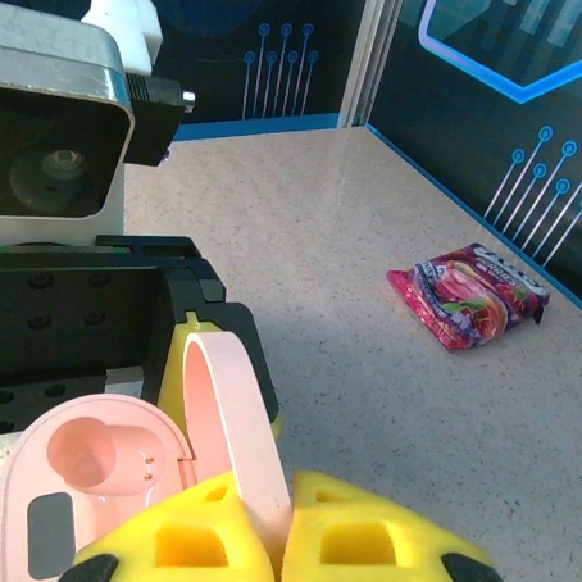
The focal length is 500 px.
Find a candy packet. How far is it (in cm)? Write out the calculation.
Pixel: (467, 294)
Edge pixels: (416, 314), (529, 277)
Apparent size = √((529 - 416)² + (314 - 277)²) = 119 px
Real size ≈ 12.8 cm
Distance from the camera = focal length × real size / apparent size = 500 × 12.8 / 119 = 53.8 cm
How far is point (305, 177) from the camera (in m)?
0.69
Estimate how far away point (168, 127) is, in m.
0.13
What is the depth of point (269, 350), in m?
0.46
